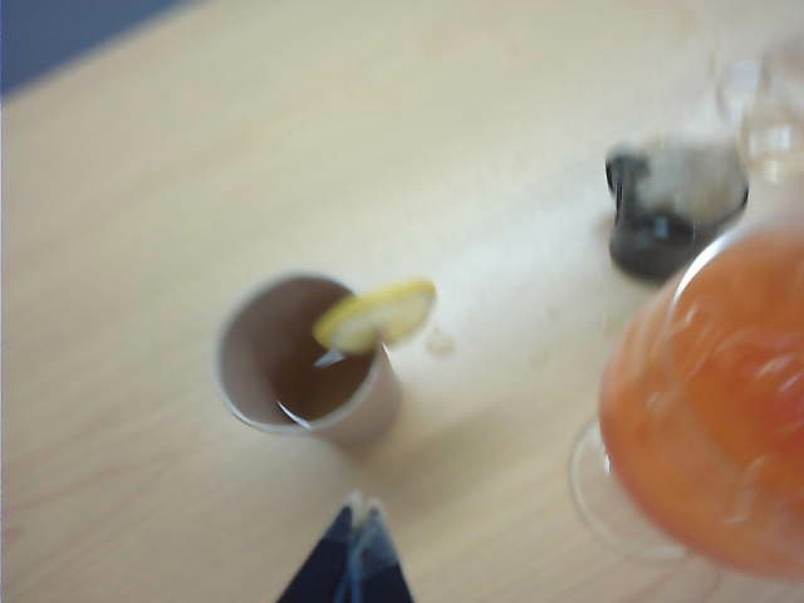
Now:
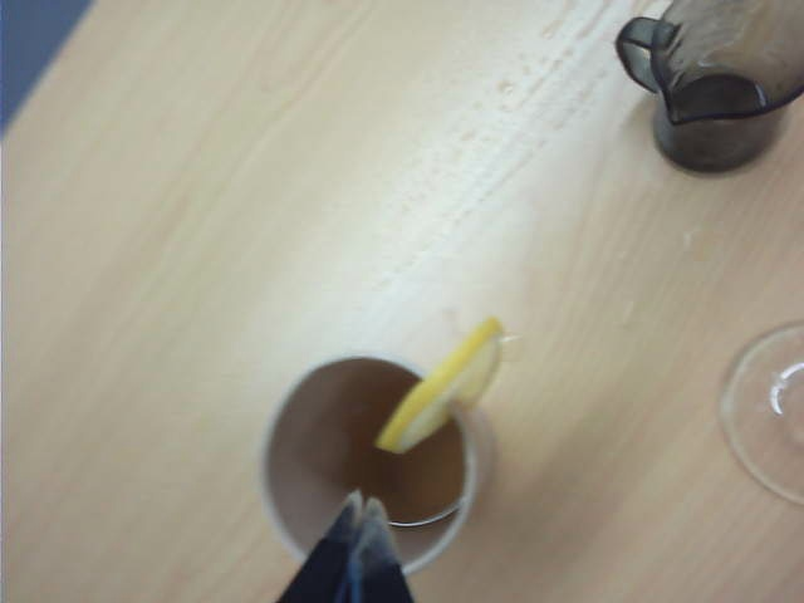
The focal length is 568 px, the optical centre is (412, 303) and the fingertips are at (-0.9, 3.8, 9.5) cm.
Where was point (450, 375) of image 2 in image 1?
[384, 300]
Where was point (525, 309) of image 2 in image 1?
[464, 321]
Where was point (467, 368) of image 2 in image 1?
[398, 304]
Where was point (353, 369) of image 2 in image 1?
[320, 291]
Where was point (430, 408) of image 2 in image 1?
[361, 321]
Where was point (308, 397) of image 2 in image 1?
[278, 298]
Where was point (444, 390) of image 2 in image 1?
[375, 310]
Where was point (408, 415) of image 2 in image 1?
[344, 316]
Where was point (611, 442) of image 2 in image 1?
[484, 441]
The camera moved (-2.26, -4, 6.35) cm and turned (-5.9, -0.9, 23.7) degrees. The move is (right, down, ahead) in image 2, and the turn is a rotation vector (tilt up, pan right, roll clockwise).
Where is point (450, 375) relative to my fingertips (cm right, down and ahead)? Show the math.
In image 1: (384, 300)
Lens distortion: small
Corrected for the turn = (384, 300) rotated by (5.9, 0.9, -23.7) degrees = (382, 253)
Disparity in y = 253 - 375 = -122 px
Pixels from centre = 253 - 303 = -50 px
Depth = (focal length × move down - pixels from centre × move ahead) / disparity = (568 × (-4) - (-50) × 6.35) / (-122) = (-2272 - (-317.5)) / (-122) = -1954.5 / (-122) = 16.0 cm
Right of the camera = (x - centre x) × depth / focal length = (450 - 412) × 16.0 / 568 = 1.1 cm
Down from the camera = (y - centre y) × depth / focal length = (375 - 303) × 16.0 / 568 = 2.0 cm
From the fingertips = (right, down, depth) - fingertips = (1.1, 2.0, 16.0) - (-0.9, 3.8, 9.5) = (2.0, -1.8, 6.5) cm
Would the fingertips close on that exact spot? no
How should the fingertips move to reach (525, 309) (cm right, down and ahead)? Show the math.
In image 1: (464, 321)
Lens distortion: small
Corrected for the turn = (464, 321) rotated by (5.9, 0.9, -23.7) degrees = (464, 240)
Disparity in y = 240 - 309 = -69 px
Pixels from centre = 240 - 303 = -63 px
Depth = (focal length × move down - pixels from centre × move ahead) / disparity = (568 × (-4) - (-63) × 6.35) / (-69) = (-2272 - (-400.05)) / (-69) = -1871.95 / (-69) = 27.1 cm
Right of the camera = (x - centre x) × depth / focal length = (525 - 412) × 27.1 / 568 = 5.4 cm
Down from the camera = (y - centre y) × depth / focal length = (309 - 303) × 27.1 / 568 = 0.3 cm
From the fingertips = (right, down, depth) - fingertips = (5.4, 0.3, 27.1) - (-0.9, 3.8, 9.5) = (6.3, -3.5, 17.6) cm
Would the fingertips close on that exact spot? no
